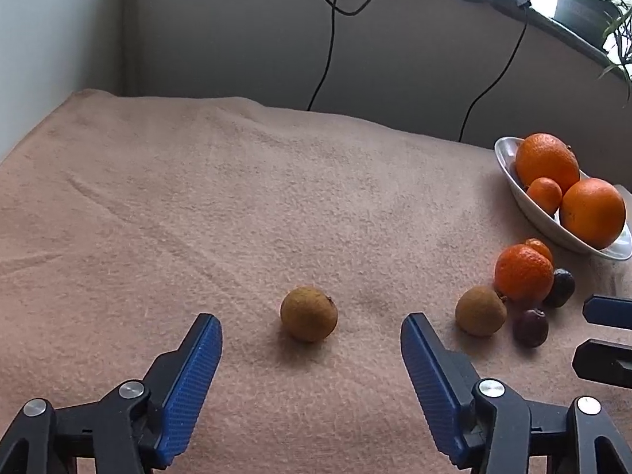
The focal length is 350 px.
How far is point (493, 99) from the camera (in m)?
0.468
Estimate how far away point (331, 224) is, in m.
0.214
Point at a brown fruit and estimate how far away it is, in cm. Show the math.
Position in the image: (307, 311)
Opposite edges: (284, 297), (331, 332)
Size in pixels = sqrt((331 - 284)^2 + (332 - 297)^2) = 59 px
Actual size ≈ 2.5 cm
Distance from the camera = focal length * actual size / size in pixels = 350 * 2.5 / 59 = 14.8 cm
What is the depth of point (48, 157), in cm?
20.2
